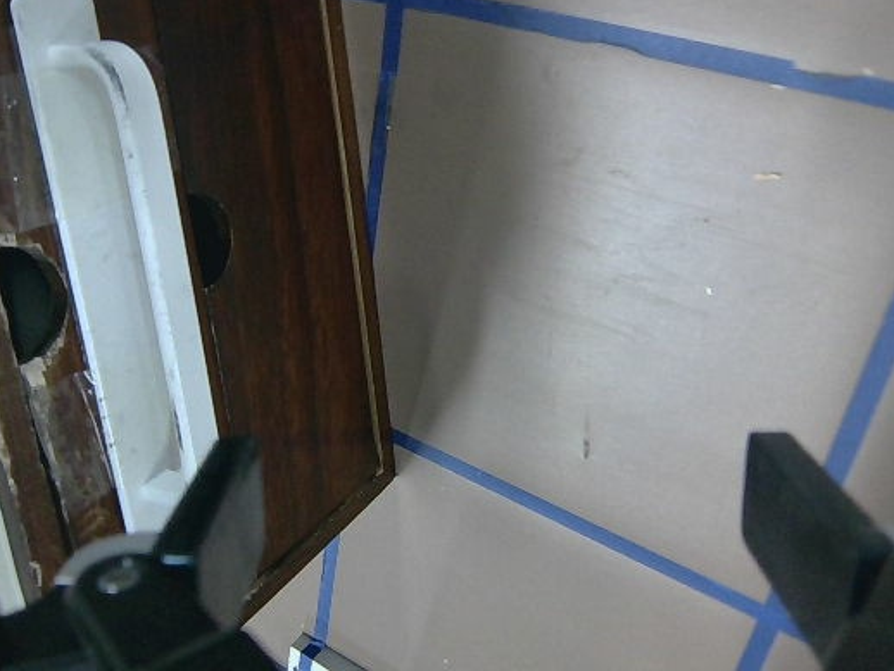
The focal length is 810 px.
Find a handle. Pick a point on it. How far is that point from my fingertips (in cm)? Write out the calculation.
Where the fingertips would meet: pixel (499, 450), depth: about 15.9 cm
Handle: pixel (92, 88), depth: about 25.1 cm
Forward = object depth - fingertip depth = 25.1 - 15.9 = 9.2 cm
Right of the fingertips: about -12.0 cm
Down from the fingertips: about -9.0 cm
Total distance = sqrt(forward^2 + right^2 + down^2) = sqrt(9.2^2 + (-12.0)^2 + (-9.0)^2) = 17.6 cm
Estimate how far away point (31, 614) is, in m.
0.10
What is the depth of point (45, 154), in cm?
25.1
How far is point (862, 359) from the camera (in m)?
0.32
